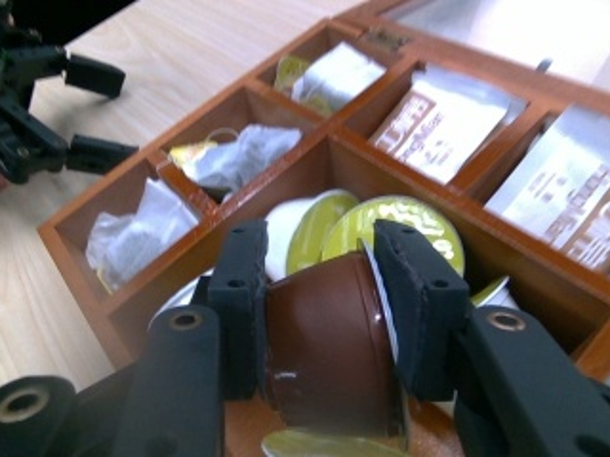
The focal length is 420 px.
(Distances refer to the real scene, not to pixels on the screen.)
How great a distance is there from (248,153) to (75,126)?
20.6 cm

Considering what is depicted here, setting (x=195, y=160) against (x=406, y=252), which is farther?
(x=195, y=160)

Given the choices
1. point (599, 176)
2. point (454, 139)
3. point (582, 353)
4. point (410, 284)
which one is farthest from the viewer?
point (454, 139)

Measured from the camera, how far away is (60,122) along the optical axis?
32.4cm

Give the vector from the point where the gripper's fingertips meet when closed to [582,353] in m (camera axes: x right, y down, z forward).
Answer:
(0.076, 0.029, 0.009)

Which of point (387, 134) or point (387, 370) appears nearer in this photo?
point (387, 370)

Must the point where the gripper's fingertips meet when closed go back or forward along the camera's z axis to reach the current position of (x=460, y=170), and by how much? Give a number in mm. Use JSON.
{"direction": "forward", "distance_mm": 50}

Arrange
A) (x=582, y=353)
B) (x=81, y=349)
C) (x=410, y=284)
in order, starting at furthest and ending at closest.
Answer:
1. (x=81, y=349)
2. (x=582, y=353)
3. (x=410, y=284)

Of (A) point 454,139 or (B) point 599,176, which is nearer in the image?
(B) point 599,176

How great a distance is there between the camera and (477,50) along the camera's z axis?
204 millimetres

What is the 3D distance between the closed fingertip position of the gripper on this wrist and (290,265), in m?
0.05

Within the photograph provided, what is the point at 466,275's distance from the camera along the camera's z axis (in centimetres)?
16.7

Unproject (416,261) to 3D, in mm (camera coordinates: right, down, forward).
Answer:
(22, 7, 84)

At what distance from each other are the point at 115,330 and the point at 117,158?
5.41 inches

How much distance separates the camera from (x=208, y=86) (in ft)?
1.04

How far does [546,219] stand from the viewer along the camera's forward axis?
156 millimetres

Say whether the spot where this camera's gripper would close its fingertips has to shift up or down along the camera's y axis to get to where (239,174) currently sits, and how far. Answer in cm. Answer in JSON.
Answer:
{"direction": "up", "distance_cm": 3.1}

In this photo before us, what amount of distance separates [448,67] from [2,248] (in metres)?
0.28

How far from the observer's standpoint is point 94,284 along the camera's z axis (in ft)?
0.57

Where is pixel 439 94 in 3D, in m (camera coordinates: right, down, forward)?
(0.063, -0.063, 0.198)

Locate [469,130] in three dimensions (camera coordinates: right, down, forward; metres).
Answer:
(0.071, -0.043, 0.183)

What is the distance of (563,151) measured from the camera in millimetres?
161

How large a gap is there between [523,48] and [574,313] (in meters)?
0.19

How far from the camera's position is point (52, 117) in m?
0.33

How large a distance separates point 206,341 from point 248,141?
14.7 cm

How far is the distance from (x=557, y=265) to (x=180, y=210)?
0.15 metres

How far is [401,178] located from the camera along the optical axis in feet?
0.54
